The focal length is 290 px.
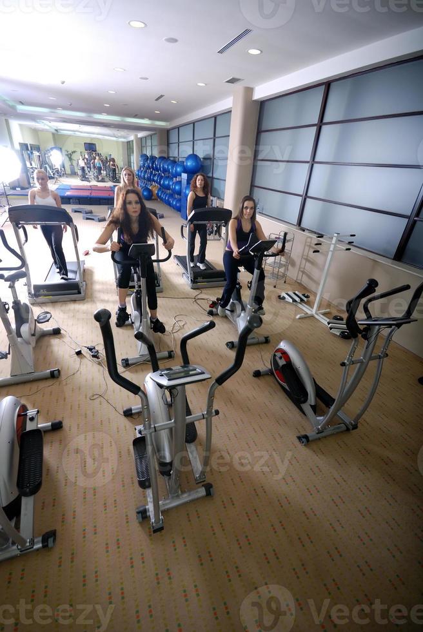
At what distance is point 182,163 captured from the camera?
8.64m

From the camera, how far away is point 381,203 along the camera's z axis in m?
3.47

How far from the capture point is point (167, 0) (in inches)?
101

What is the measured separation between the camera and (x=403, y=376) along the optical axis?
280cm

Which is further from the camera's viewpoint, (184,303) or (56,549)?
(184,303)

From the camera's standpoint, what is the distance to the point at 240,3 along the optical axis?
8.40ft

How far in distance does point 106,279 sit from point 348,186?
374cm

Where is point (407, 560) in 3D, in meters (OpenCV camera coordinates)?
(1.01, 1.26, 1.47)

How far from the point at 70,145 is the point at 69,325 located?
2458 centimetres

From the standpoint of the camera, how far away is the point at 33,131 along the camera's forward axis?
18.7 m

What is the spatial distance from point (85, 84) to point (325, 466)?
8007 millimetres

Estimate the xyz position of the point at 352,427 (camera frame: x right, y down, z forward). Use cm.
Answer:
(105, 83, 213)

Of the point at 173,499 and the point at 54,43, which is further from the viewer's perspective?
the point at 54,43

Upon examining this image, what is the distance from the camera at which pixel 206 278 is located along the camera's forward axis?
4391 millimetres

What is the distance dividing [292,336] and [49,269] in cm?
386

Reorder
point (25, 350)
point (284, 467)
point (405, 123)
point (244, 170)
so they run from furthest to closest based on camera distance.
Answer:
point (244, 170), point (405, 123), point (25, 350), point (284, 467)

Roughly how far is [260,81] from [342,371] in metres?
5.18

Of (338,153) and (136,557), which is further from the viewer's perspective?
(338,153)

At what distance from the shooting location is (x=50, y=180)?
56.1ft

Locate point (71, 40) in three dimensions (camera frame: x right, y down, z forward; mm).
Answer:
(-1817, -3563, 3713)

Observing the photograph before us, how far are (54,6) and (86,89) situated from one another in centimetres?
455

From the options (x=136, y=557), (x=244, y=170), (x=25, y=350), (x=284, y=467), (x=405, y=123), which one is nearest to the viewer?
(x=136, y=557)

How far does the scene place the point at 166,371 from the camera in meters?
1.13
